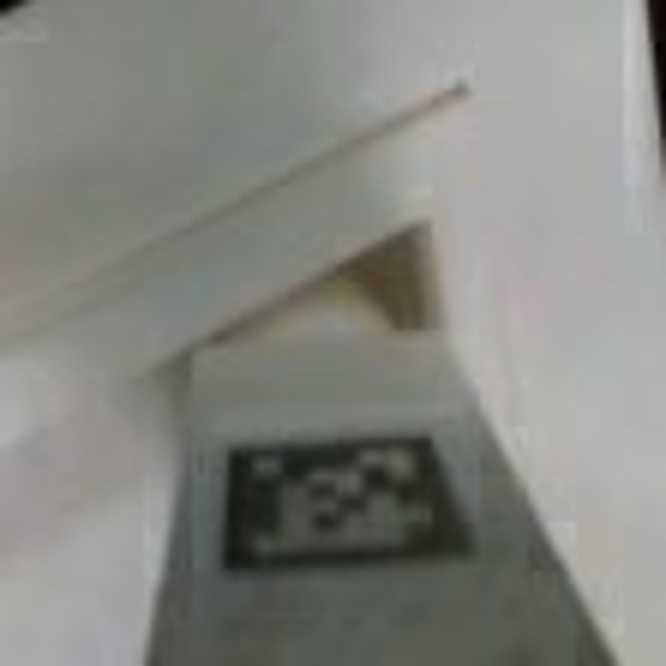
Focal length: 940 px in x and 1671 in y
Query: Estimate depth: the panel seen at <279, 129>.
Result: 11.0 cm
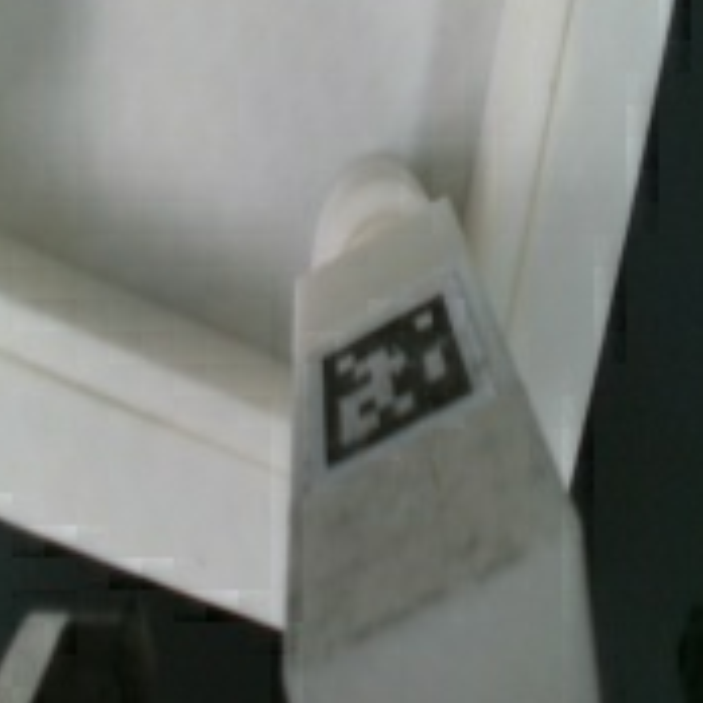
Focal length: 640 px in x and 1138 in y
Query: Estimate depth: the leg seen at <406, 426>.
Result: 8.0 cm
